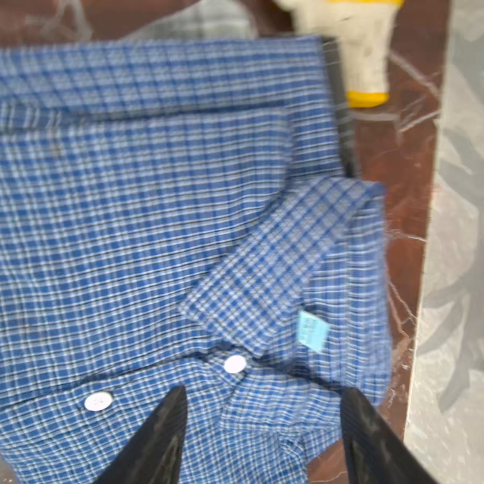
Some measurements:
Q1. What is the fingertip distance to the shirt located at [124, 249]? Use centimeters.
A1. approx. 10.3 centimeters

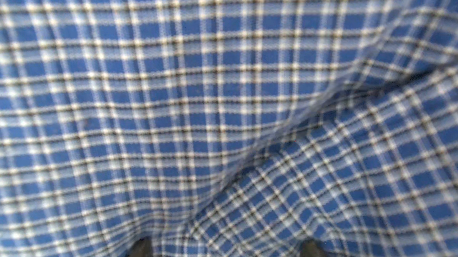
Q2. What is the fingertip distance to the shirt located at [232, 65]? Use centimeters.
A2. approx. 6.3 centimeters

